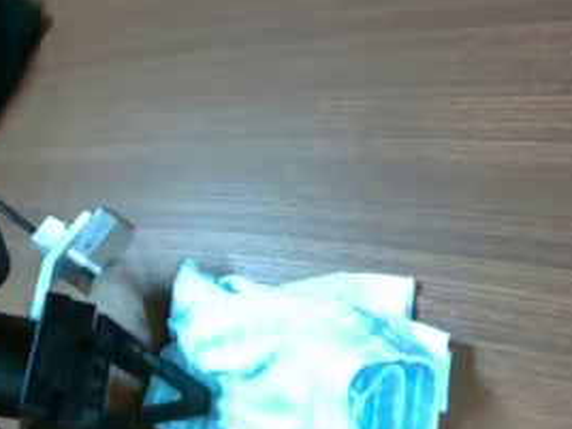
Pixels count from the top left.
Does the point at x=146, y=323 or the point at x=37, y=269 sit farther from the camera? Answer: point at x=37, y=269
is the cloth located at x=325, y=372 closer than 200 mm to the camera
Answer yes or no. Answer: No
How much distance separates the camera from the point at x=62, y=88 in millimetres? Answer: 572
